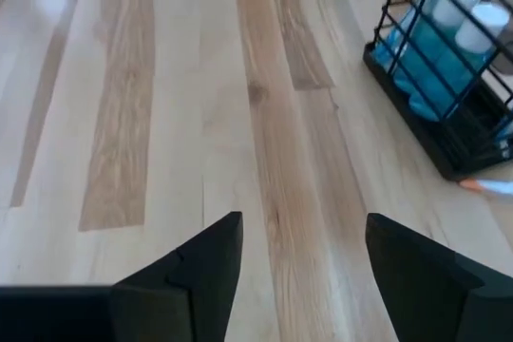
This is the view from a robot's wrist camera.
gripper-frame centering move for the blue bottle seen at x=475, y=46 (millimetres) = right by 119 and up by 63
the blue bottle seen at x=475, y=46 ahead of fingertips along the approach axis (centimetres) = 11.8
